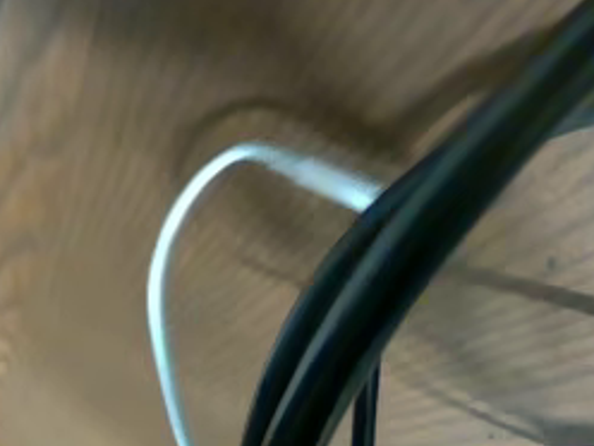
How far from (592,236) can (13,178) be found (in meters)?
0.215

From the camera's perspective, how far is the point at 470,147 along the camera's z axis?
77mm

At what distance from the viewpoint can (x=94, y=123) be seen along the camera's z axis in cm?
21.7

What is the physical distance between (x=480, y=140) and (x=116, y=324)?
261mm

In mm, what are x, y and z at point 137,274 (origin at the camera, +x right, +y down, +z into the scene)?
(-56, 18, 269)

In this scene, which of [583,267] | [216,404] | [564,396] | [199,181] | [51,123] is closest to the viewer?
[583,267]

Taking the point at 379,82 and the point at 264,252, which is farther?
the point at 264,252

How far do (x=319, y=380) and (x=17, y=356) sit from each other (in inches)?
17.21

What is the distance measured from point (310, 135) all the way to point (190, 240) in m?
0.076

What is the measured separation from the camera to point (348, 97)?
0.151 metres

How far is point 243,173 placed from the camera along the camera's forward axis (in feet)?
0.618

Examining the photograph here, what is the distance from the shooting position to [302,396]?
0.078 metres

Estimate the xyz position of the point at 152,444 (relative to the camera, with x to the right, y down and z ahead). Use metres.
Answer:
(-0.078, 0.119, 0.407)

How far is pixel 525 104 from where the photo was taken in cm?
7.8

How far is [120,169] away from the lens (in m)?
0.225

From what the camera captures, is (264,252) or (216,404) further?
(216,404)

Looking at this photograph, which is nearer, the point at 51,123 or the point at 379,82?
the point at 379,82

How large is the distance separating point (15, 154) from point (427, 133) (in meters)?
0.173

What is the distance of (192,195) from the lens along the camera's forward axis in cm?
20.6

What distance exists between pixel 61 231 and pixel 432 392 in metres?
0.155

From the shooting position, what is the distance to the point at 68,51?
0.659 feet

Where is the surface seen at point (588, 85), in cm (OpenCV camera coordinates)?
(2.8, -1.3, 8.0)

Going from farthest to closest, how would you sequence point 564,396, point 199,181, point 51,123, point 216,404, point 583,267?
point 216,404 → point 51,123 → point 199,181 → point 564,396 → point 583,267
